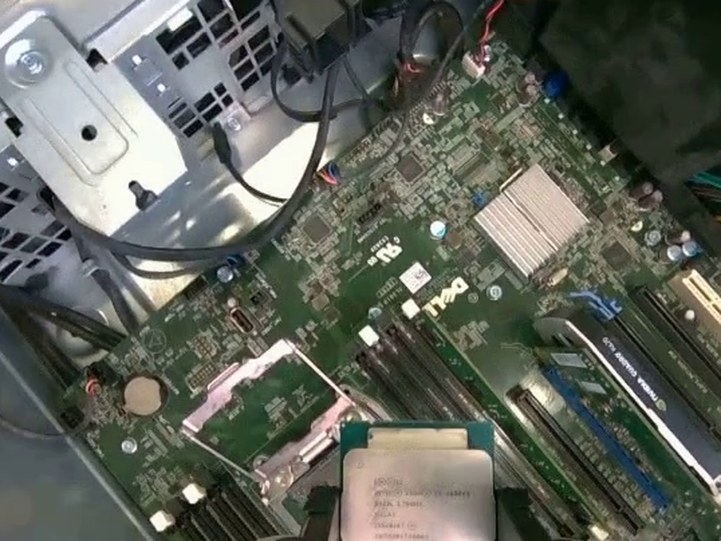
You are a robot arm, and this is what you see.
the point at <270, 422> depth (from camera) - 27.1cm
camera range to the motherboard @ <391, 237> - 28.0cm
point-to-point distance the motherboard @ <391, 237>–the point at <607, 346> - 12.0cm
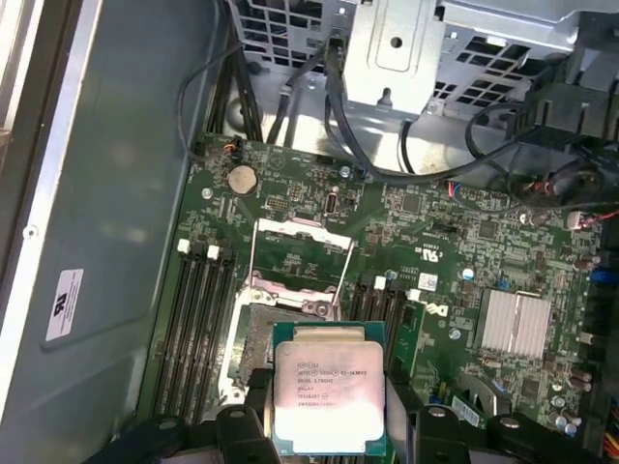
the cpu cover @ <294, 228> depth (from camera) - 22.8cm
camera range to the point at <87, 219> - 16.7cm
point-to-point distance the cpu cover @ <294, 228>–the point at <369, 441> - 12.0cm
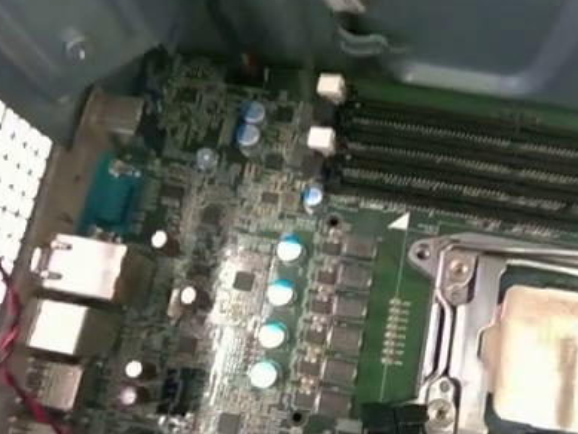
the cpu cover @ <455, 336> depth (from camera) - 18.8cm
camera range to the point at <400, 51> - 20.7cm
point-to-point distance the cpu cover @ <455, 336>–the point at <400, 51> - 10.1cm
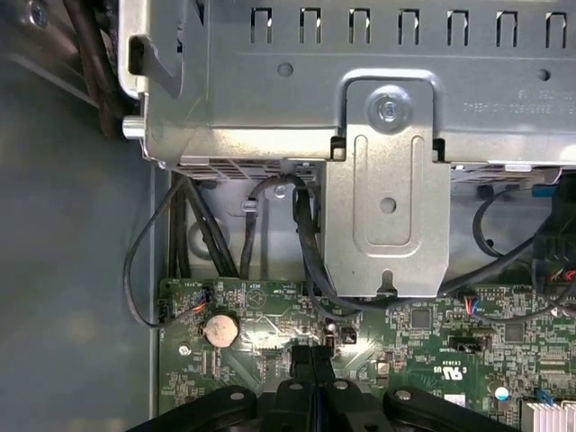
the grey metal drive cage @ <387, 179> depth (from camera) - 13.8cm
camera range to the point at <161, 152> - 8.7cm
point-to-point distance the point at <431, 144>–the grey metal drive cage @ <387, 179> - 2.2cm
